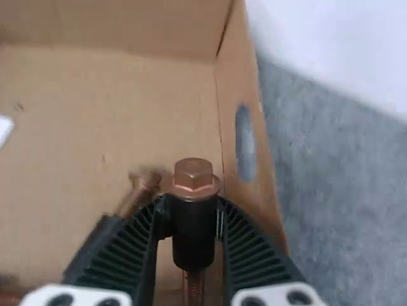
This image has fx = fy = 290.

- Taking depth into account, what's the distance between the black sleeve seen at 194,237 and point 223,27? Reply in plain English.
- As the crow flies, the black sleeve seen at 194,237 to point 223,27 is 0.149 meters.
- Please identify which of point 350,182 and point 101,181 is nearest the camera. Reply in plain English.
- Of point 350,182 and point 101,181, the one in front from the camera's view is point 101,181.
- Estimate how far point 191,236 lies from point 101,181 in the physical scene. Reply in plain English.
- Point 101,181 and point 191,236 sit about 0.086 meters from each other.
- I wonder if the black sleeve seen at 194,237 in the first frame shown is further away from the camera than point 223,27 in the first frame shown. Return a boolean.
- False
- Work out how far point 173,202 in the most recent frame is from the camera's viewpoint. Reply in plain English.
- Seen from the camera, point 173,202 in the most recent frame lies at a depth of 0.108 meters.
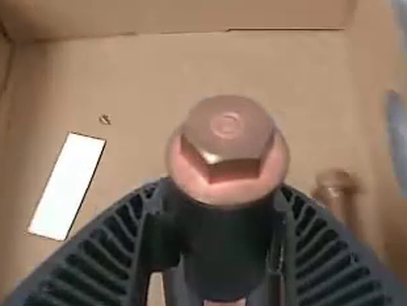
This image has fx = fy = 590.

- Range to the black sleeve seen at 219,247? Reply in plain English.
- Relative to the camera, the black sleeve seen at 219,247 sits at a depth of 0.115 meters.
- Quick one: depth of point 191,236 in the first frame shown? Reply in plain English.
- Relative to the camera, point 191,236 in the first frame shown sits at a depth of 0.113 meters.
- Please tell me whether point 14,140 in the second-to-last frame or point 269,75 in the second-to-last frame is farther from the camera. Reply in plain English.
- As for point 14,140 in the second-to-last frame and point 269,75 in the second-to-last frame, the farther away is point 269,75 in the second-to-last frame.
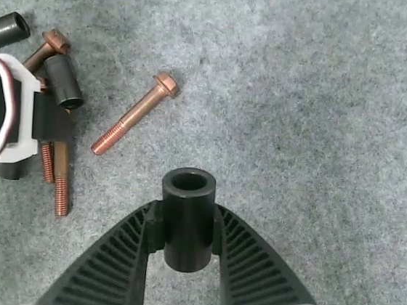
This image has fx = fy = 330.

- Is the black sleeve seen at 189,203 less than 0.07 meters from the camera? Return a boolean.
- False
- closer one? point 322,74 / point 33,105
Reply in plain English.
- In the comparison between point 322,74 and point 33,105, the closer to the camera is point 33,105.
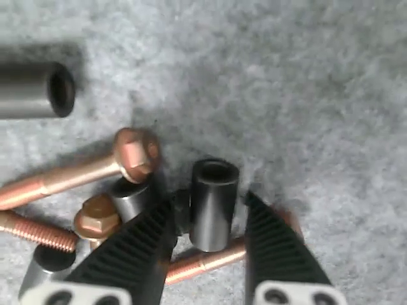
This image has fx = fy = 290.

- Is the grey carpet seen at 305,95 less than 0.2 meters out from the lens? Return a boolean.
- True
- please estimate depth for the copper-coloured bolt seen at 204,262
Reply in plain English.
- Measured from the camera, the copper-coloured bolt seen at 204,262 is 0.135 meters away.
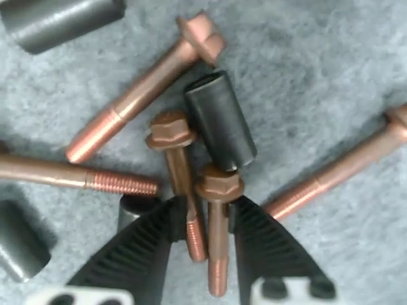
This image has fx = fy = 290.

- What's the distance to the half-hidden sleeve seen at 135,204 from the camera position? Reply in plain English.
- The distance between the lens and the half-hidden sleeve seen at 135,204 is 0.119 meters.
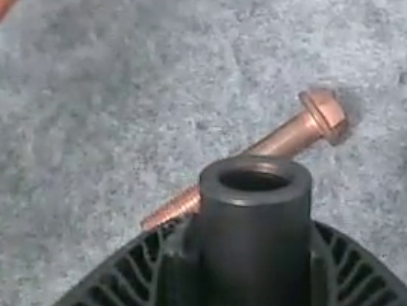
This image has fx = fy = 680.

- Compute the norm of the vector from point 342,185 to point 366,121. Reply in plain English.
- In the real scene, point 342,185 and point 366,121 are separated by 0.024 meters, point to point.
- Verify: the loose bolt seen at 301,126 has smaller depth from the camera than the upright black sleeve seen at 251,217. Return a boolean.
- False
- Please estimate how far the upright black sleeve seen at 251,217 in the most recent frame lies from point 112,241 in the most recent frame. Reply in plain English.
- The estimated distance from point 112,241 in the most recent frame to the upright black sleeve seen at 251,217 in the most recent frame is 0.139 meters.
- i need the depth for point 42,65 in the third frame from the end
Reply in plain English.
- The distance between the lens and point 42,65 in the third frame from the end is 0.089 meters.
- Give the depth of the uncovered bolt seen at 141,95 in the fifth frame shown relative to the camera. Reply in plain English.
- The distance between the lens and the uncovered bolt seen at 141,95 in the fifth frame shown is 0.103 meters.
